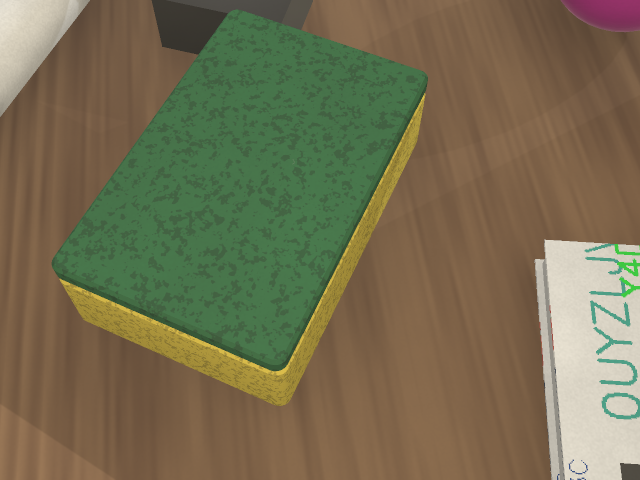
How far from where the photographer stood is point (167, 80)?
28.0 cm

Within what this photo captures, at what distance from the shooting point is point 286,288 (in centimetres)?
20.2

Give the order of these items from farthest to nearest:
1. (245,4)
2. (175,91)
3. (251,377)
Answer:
(245,4)
(175,91)
(251,377)

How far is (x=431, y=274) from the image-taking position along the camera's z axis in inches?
9.49

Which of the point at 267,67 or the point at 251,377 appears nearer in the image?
the point at 251,377

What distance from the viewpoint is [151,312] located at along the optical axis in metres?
0.20

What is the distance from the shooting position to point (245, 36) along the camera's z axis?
24.6cm

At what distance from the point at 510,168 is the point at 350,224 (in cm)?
7.6

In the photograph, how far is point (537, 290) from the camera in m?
0.24

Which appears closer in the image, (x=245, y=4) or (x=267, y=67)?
(x=267, y=67)

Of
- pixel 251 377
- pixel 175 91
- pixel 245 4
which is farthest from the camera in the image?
pixel 245 4

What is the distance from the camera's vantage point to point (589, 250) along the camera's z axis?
23.1cm

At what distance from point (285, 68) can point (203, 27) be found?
0.05m

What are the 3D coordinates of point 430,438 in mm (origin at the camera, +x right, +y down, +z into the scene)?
(30, 54, 215)

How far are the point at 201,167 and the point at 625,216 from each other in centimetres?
13.3

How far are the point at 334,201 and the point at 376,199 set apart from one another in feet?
0.06

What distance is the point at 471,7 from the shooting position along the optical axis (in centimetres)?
29.9

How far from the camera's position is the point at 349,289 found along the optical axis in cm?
23.8

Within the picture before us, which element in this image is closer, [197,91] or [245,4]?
[197,91]

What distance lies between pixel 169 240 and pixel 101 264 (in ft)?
0.06

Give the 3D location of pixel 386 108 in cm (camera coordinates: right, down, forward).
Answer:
(1.9, -3.8, 23.1)

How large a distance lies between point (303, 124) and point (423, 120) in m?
0.06

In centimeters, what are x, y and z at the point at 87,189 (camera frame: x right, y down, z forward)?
(-7.4, -1.6, 25.6)
